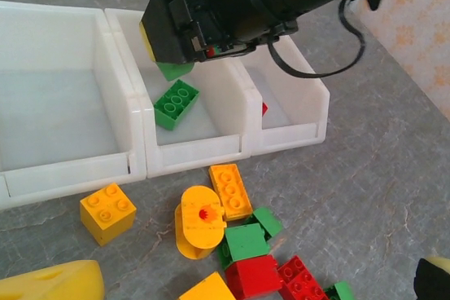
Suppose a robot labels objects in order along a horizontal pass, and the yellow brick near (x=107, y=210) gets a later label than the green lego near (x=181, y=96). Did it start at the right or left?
right
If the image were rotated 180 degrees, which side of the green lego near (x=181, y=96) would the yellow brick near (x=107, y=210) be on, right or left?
right
